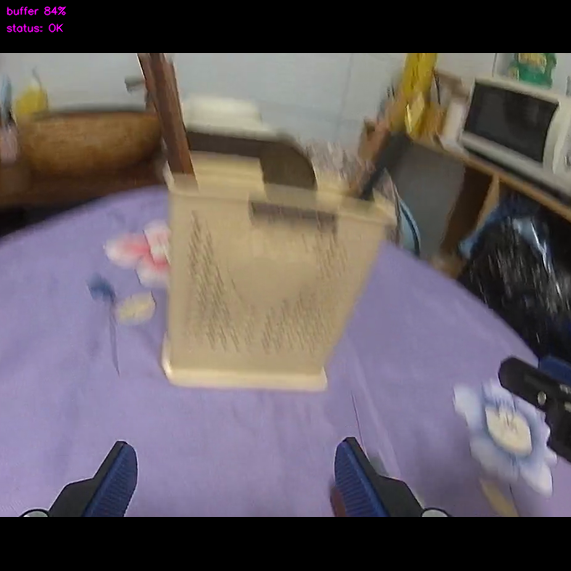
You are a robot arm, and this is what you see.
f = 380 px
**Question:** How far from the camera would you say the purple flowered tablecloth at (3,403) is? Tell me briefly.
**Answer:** Close to 8.2 inches.

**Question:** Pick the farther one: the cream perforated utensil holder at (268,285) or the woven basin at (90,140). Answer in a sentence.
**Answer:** The woven basin is the more distant one.

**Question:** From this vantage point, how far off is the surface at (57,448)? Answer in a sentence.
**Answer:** The camera is 7.7 inches from the surface at (57,448).

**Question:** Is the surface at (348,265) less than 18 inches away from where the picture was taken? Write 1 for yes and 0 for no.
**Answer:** 1

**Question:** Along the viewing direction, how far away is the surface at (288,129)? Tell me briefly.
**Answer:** About 49.0 inches.

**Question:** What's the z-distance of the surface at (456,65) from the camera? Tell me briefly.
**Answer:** Somewhere near 42.2 inches.

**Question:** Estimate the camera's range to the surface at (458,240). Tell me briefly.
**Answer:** Maybe 46.1 inches.

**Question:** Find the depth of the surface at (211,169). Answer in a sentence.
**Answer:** It's roughly 10.3 inches from the lens.

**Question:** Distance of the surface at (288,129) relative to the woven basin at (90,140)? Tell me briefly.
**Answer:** Best guess: 29.1 inches.

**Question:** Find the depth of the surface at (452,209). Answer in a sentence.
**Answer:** It's roughly 45.1 inches from the lens.

